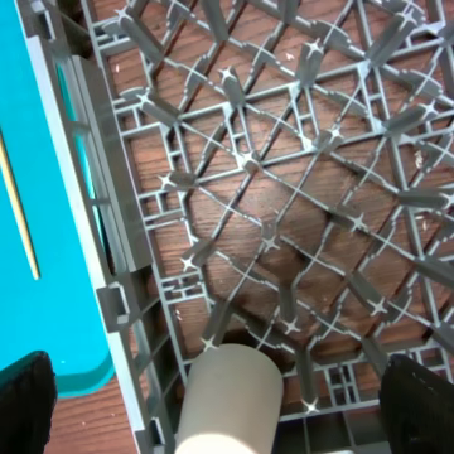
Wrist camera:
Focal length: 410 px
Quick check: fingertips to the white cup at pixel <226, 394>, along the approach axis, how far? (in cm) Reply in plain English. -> In the gripper's forward direction, the gap from the tips to the white cup at pixel <226, 394> measures 12.9 centimeters.
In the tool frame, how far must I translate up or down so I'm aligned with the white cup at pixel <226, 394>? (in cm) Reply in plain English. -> In the gripper frame, the vertical correction needed to align with the white cup at pixel <226, 394> is 14.4 centimeters down.
